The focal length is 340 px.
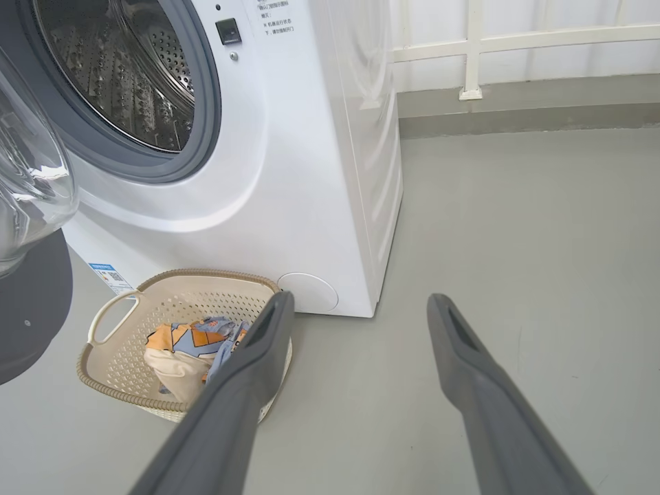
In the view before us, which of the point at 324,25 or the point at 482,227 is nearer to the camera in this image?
the point at 324,25

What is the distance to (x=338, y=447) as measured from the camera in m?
0.441

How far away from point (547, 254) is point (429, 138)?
57.9cm

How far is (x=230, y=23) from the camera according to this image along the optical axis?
0.327m

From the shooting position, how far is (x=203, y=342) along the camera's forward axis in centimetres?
52.3

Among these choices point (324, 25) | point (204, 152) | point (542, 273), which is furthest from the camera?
point (542, 273)

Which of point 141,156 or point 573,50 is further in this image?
point 573,50

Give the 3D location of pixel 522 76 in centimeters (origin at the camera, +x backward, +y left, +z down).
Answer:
(-106.4, -62.6, -55.5)

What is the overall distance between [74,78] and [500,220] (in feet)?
2.564

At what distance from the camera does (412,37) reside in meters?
1.024

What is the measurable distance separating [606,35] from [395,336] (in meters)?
0.998

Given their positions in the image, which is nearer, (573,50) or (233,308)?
(233,308)

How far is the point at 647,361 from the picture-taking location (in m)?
0.425

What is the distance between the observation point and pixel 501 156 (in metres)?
0.893

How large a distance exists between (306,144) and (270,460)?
1.316 feet

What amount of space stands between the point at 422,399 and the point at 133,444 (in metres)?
0.425

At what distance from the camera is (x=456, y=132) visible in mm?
1011

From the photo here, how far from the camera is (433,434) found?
42.4cm

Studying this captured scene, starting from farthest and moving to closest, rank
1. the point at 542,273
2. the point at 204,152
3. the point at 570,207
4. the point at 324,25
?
the point at 570,207
the point at 542,273
the point at 204,152
the point at 324,25

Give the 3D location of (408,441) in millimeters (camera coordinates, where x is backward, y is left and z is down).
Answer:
(-426, -99, 246)

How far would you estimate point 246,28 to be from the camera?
0.323m

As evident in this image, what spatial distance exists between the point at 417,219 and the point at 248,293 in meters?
0.410

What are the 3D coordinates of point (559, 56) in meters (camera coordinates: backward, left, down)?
(-0.997, -0.710, -0.593)
